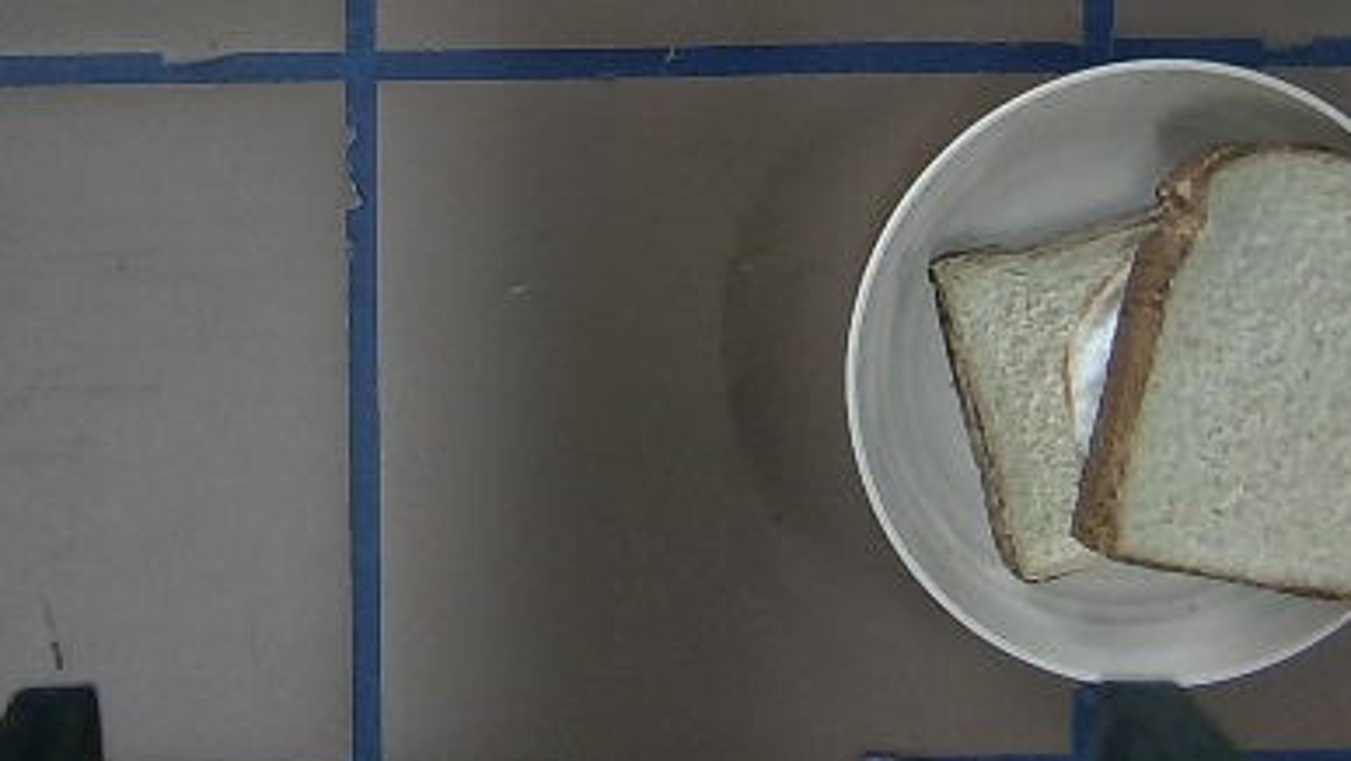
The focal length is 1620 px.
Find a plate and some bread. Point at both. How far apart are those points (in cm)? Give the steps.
Plate: pixel (1080, 155), depth ≈ 52.2 cm
Bread: pixel (1272, 340), depth ≈ 48.3 cm
Gap in the image plane ≈ 7.0 cm
Depth gap = 52.2 − 48.3 = 3.9 cm
Straight-line distance = √(gap in the image plane² + depth gap²) = √(7.0² + 3.9²) = 8.0 cm
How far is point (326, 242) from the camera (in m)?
0.527
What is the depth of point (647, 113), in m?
0.526
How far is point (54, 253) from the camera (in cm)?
52.7
